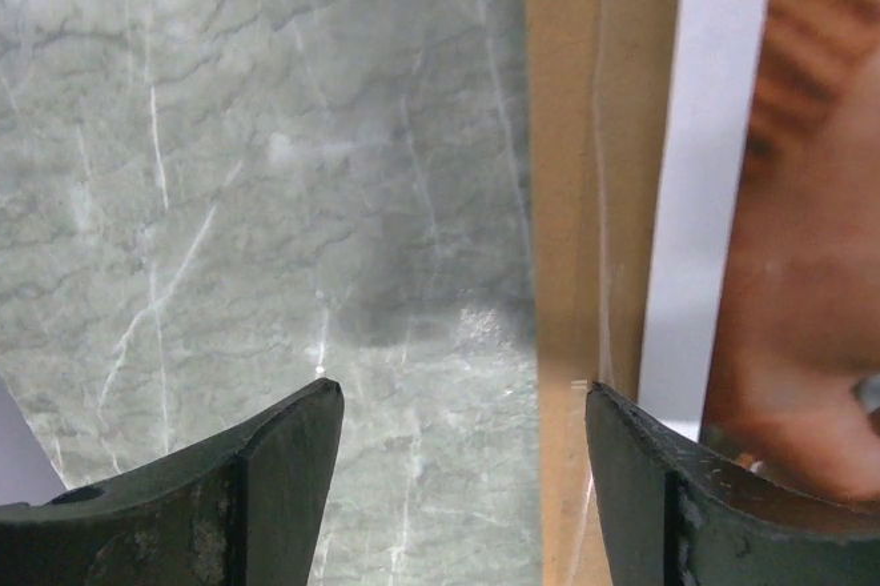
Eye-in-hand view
1. How far ahead of the fingertips, along the gripper's axis, is the brown backing board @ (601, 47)?
A. 0.037 m B. 0.055 m C. 0.126 m D. 0.083 m
A
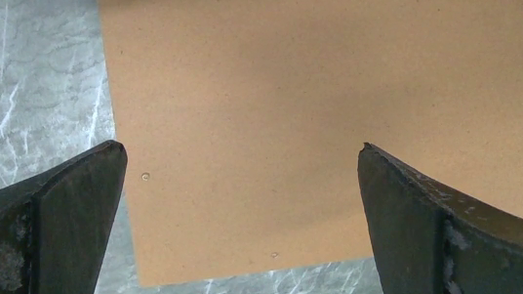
2. How far ahead of the fingertips, along the gripper's axis, is the brown backing board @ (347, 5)?
A. 0.113 m B. 0.196 m
A
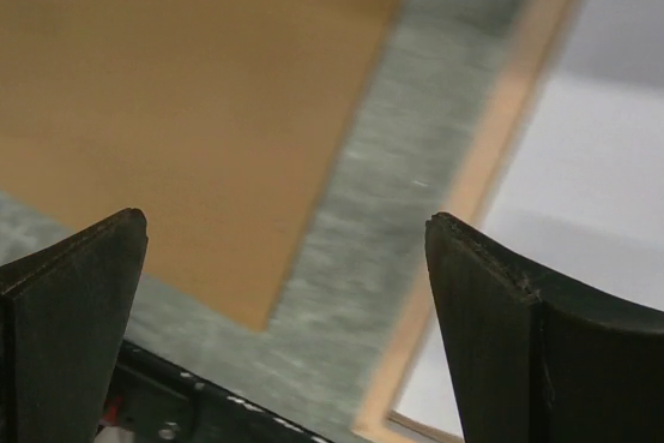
3. How far ahead of the fingertips, along the gripper's axis, is the brown backing board @ (138, 13)?
A. 0.148 m B. 0.074 m
A
